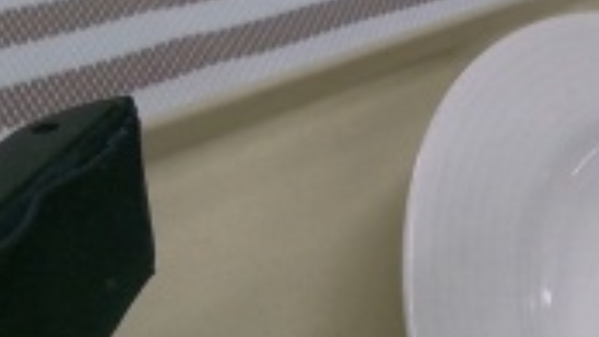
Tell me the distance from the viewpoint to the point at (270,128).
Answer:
0.193 meters
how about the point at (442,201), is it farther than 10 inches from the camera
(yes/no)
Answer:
No
